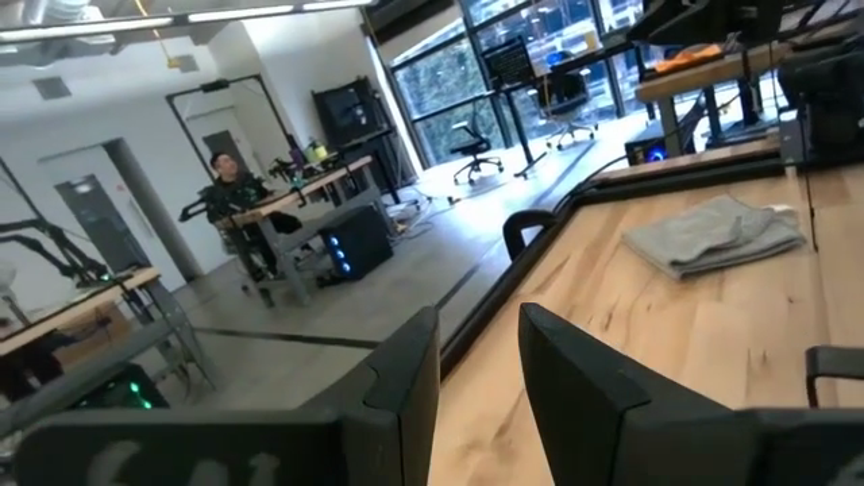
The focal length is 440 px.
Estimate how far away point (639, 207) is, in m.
0.72
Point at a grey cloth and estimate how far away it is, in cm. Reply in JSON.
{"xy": [726, 234], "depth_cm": 50.7}
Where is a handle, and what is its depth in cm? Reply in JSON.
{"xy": [529, 218], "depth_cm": 76.3}
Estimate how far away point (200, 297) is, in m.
5.41
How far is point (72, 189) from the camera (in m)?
4.68
